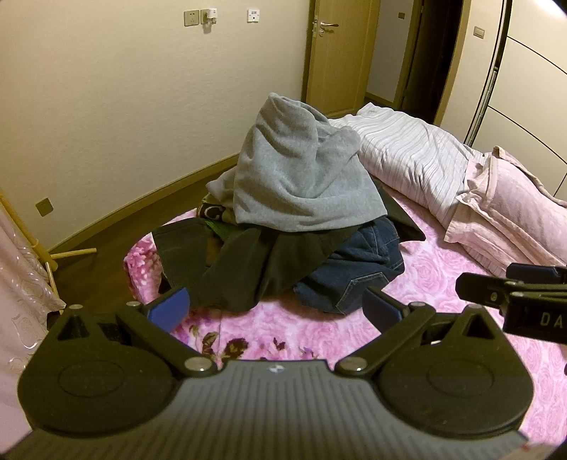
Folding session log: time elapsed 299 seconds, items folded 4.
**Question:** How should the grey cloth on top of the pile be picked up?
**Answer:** Pinch a raised fold near its top and lift slowly so the clothes underneath aren't dragged along.

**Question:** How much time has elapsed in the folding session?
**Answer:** 299 seconds

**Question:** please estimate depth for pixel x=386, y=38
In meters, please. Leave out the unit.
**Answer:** 2.554

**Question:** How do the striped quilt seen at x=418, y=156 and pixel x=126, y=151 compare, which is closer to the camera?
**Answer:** striped quilt seen at x=418, y=156

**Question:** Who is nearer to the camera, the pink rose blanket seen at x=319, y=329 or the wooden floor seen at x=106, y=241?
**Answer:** pink rose blanket

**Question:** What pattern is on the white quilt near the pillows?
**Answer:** It has thin stripes running along it.

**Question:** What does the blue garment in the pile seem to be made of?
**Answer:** It seems to be made of denim.

